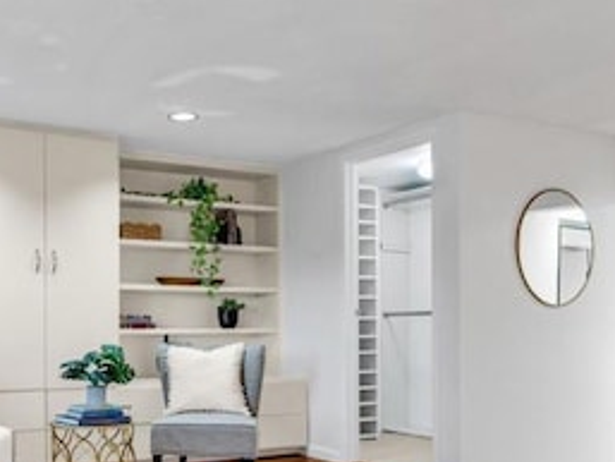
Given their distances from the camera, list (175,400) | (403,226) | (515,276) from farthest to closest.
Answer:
(403,226) > (515,276) > (175,400)

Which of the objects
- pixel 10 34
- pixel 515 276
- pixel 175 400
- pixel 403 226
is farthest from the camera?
pixel 403 226

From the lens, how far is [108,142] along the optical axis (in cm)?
475

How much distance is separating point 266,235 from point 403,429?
2417 millimetres

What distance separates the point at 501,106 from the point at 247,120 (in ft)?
4.57

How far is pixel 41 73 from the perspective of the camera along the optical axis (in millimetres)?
3555

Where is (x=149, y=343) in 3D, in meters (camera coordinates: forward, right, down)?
(5.33, -1.14, 0.81)

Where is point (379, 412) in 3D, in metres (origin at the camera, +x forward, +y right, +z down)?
(6.94, 0.61, 1.64)

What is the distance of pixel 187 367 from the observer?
13.5 ft

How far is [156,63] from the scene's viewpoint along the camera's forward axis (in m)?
3.56

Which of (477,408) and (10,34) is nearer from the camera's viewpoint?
(10,34)

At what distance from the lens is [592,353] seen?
17.1 feet

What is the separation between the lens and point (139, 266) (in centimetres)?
545

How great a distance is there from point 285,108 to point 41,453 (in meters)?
2.49

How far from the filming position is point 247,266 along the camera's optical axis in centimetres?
596

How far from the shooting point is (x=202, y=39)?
3.33 meters

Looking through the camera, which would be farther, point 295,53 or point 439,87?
point 439,87

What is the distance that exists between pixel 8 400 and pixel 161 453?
1062 mm

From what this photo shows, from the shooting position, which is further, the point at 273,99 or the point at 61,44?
the point at 273,99

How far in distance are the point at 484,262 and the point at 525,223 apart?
0.41 meters

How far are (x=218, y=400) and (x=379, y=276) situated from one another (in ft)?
10.5

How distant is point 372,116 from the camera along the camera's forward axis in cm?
470

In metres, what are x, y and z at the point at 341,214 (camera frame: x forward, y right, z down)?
(5.35, 0.19, -0.10)
